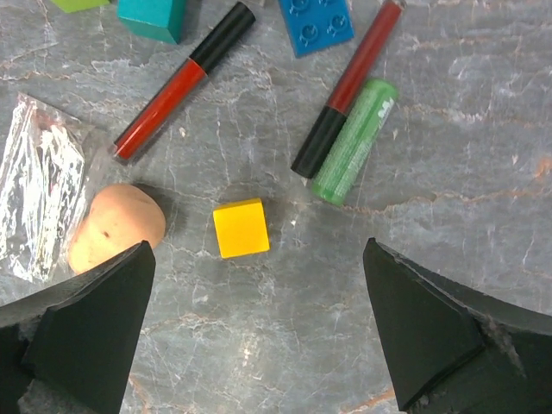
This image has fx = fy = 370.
> Can you tell how far the green tube @ (354,142) is from the camera? Reply in plain English.
About 19.3 cm.
> For this photo, is the point at (232,381) or the red lip tube @ (184,82) closer to the camera? Reply in plain English.
The red lip tube @ (184,82), by the look of it.
> Guess how far the dark red tube @ (348,86) is from the lens. Reply in plain English.
Maybe 19.6 cm.
> So how far away from us is the peach sponge @ (116,226) in this picture? Reply in plain English.
Roughly 17.1 cm.
> How far away from the viewer does the yellow block @ (241,228) sit? Reply in plain English.
Depth: 18.7 cm.
> Now find how far the red lip tube @ (184,82) is from the dark red tube @ (348,86). Reply in plain English.
About 8.5 cm.
> How far do you reckon the yellow block @ (241,228) is from the green tube @ (354,142)? Reply in plain English.
Looks like 7.3 cm.
